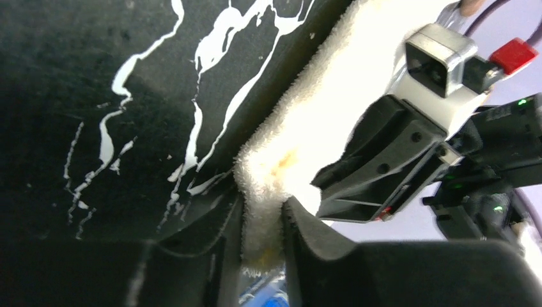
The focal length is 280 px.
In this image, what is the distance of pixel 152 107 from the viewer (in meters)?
0.076

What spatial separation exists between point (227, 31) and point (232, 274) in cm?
8.6

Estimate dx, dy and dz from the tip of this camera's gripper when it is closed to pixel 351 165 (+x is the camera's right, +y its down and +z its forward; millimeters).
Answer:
(74, -10, 83)

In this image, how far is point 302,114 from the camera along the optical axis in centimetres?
13.4

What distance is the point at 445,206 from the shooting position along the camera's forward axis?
0.928 feet

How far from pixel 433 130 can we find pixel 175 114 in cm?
19.3

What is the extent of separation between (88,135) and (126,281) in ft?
0.145

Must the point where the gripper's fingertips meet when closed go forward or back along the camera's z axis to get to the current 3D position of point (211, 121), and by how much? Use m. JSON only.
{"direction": "back", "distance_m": 0.049}

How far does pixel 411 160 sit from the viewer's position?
0.206 m

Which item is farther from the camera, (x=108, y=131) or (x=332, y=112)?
(x=332, y=112)

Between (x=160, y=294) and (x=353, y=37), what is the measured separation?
13.1 cm

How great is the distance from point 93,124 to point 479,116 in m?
0.304

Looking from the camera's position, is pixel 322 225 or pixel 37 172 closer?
pixel 37 172

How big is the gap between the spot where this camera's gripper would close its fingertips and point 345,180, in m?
0.098

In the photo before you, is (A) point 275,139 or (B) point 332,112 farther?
(B) point 332,112

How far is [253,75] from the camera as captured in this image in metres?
0.104

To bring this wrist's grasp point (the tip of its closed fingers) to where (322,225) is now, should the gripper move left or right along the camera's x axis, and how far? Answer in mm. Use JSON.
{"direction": "right", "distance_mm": 21}

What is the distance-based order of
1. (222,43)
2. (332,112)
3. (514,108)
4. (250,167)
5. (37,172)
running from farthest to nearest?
(514,108)
(332,112)
(250,167)
(222,43)
(37,172)

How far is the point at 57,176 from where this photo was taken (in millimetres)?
65

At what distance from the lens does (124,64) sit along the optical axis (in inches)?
2.46

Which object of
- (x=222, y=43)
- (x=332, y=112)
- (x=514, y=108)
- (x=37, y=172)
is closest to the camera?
(x=37, y=172)

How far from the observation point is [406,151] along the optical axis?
0.206 m

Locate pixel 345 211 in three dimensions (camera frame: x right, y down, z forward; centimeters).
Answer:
(7.0, 4.8, 24.3)

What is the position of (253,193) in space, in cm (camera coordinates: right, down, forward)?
(-0.6, 1.7, 12.7)

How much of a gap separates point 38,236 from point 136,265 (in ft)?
0.173

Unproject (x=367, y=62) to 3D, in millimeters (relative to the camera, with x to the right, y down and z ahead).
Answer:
(58, -54, 157)

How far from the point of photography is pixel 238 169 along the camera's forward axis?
128 mm
